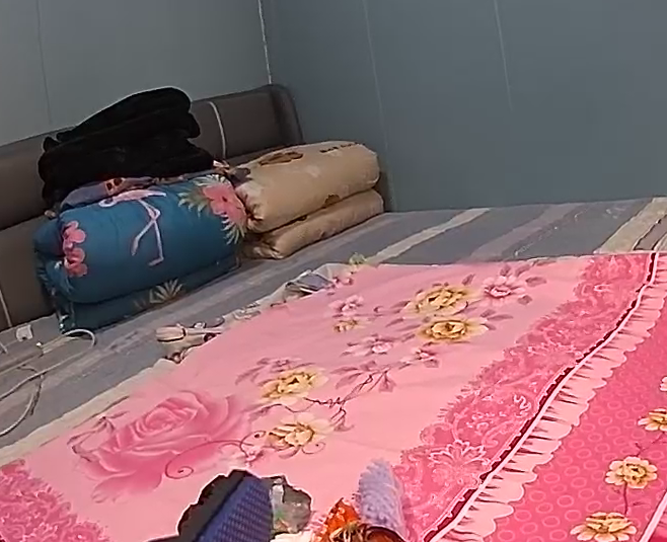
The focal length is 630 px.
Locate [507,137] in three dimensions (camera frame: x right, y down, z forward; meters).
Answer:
(0.566, -0.452, 1.996)

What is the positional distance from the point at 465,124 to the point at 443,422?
1577mm

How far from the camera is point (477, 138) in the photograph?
208.8 cm

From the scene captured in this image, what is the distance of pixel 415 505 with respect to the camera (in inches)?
23.24

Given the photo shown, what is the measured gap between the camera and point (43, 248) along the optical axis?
185.7 centimetres

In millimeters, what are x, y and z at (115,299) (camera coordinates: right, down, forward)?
(-644, 74, 1736)

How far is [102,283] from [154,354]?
419mm

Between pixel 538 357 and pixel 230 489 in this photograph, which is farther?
pixel 538 357

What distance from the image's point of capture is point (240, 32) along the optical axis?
2.74m

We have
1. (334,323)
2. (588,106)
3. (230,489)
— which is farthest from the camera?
(588,106)

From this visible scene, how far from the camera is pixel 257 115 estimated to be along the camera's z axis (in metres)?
2.71

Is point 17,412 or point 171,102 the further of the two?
point 171,102

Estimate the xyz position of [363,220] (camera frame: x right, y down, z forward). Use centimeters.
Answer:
(11.1, -19.1, 236.9)

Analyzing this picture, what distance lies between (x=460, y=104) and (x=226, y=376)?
1.42 meters

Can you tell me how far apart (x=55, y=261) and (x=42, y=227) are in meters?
0.17

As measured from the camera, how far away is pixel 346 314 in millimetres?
1246

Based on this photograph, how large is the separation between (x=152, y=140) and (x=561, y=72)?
4.232 feet

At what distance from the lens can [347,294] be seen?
4.499ft

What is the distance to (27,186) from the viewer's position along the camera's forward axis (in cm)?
203.1

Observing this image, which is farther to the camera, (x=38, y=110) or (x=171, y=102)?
(x=38, y=110)

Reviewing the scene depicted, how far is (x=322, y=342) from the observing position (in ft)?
3.67

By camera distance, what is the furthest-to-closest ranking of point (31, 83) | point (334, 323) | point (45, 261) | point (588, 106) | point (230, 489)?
point (31, 83) > point (45, 261) > point (588, 106) > point (334, 323) > point (230, 489)

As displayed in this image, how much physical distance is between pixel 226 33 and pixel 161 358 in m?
1.85
